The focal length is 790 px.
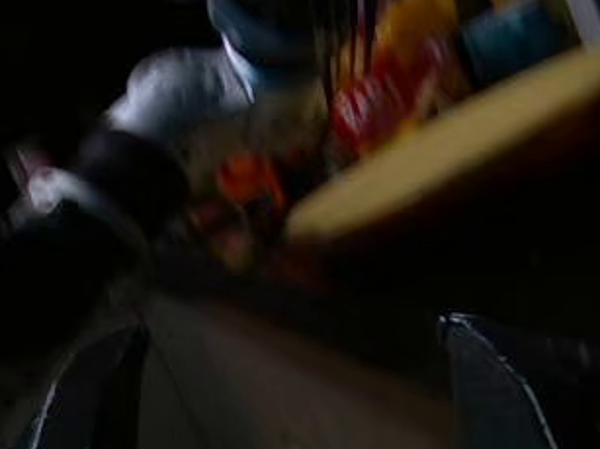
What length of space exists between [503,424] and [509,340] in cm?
1.1

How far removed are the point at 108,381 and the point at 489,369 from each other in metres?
0.04

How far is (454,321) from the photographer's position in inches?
4.33

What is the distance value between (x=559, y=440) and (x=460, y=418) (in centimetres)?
2.7

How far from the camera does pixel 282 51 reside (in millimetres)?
382

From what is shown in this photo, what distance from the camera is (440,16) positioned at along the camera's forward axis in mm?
741

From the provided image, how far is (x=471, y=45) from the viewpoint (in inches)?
30.02

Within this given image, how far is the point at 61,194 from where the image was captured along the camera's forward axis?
0.36 meters

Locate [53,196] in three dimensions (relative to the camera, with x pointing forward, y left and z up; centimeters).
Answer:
(36.5, 11.5, 1.4)

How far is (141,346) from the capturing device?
10.6 centimetres

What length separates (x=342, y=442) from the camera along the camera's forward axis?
0.59 meters

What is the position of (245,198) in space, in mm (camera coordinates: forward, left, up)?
(783, 55, 28)

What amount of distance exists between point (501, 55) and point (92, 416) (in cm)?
73.8

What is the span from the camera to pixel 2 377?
34.0 centimetres

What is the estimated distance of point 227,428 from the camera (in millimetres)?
917

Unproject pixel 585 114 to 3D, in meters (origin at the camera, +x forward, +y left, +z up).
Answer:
(0.367, -0.126, 0.050)
